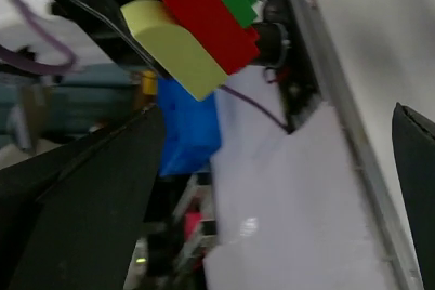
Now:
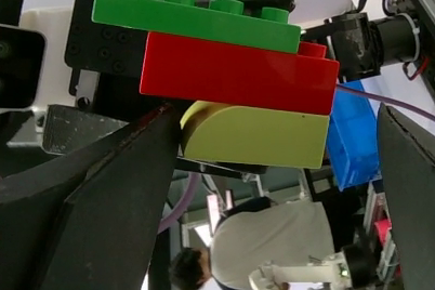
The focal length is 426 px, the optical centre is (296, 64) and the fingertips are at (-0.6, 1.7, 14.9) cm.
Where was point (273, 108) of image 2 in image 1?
[205, 49]
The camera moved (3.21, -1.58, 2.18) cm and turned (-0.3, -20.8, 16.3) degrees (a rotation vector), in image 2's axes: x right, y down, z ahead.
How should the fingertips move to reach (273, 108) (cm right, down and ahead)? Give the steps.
In image 1: (205, 49)
Lens distortion: small
Corrected for the turn = (205, 49) rotated by (0.3, 20.8, -16.3) degrees = (359, 51)
Parallax in x = 359 - 273 = 86 px
Pixels from centre = 359 - 296 = 63 px
Depth = (focal length * move right - pixels from centre * move ahead) / parallax = (426 * 3.21 - 63 * 2.18) / 86 = (1367.46 - 137.34) / 86 = 1230.12 / 86 = 14.3 cm
Right of the camera = (x - centre x) * depth / focal length = (273 - 296) * 14.3 / 426 = -0.8 cm
Down from the camera = (y - centre y) * depth / focal length = (108 - 64) * 14.3 / 426 = 1.5 cm
Offset = (right, down, depth) - fingertips = (-0.8, 1.5, 14.3) - (-0.6, 1.7, 14.9) = (-0.2, -0.2, -0.6) cm
Is that point where the fingertips would close? yes
